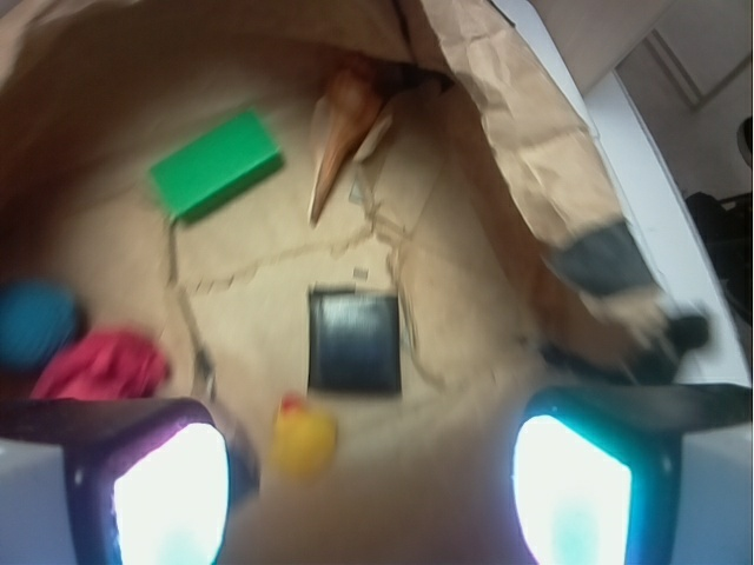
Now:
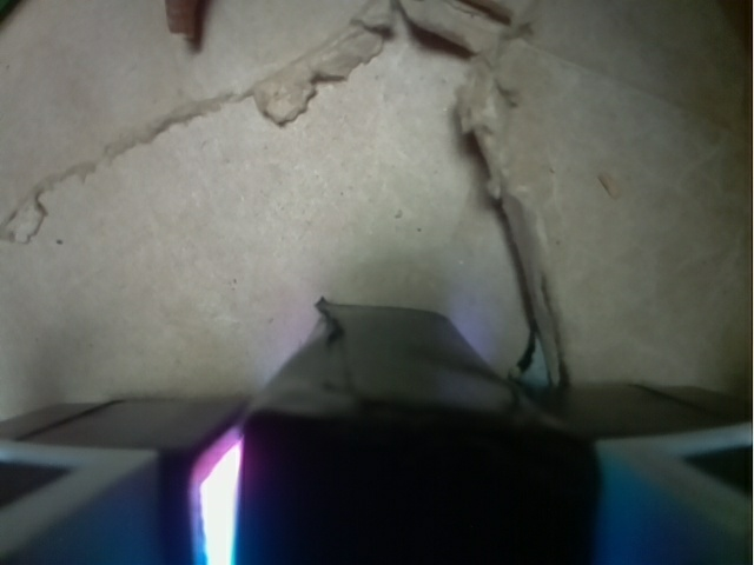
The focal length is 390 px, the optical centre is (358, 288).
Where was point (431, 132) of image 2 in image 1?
[379, 263]
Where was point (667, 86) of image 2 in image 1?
[452, 253]
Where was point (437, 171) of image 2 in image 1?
[380, 274]
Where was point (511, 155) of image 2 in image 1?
[402, 271]
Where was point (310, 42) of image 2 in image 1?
[347, 234]
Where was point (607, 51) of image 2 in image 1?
[433, 242]
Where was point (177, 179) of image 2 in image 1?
[305, 269]
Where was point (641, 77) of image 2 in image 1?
[443, 250]
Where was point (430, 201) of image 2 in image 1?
[378, 282]
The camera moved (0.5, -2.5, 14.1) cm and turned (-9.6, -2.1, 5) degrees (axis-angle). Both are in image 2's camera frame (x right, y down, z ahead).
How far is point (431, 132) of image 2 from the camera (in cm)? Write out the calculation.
In image 1: (379, 263)
Lens distortion: small
Corrected for the turn = (379, 263) rotated by (9.6, 2.1, -5) degrees = (389, 194)
Disparity in y = 194 − 132 = 62 px
Pixels from centre = 194 − 288 = -94 px
Depth = (focal length × move down − pixels from centre × move ahead) ÷ disparity = (390 × (-2.5) − (-94) × 14.1) ÷ 62 = (-975 − (-1325.4)) ÷ 62 = 350.4 ÷ 62 = 5.7 cm
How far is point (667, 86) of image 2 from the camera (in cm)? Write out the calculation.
In image 1: (452, 253)
Lens distortion: too large to triangulate
Depth by eye ≈ 5.6 cm
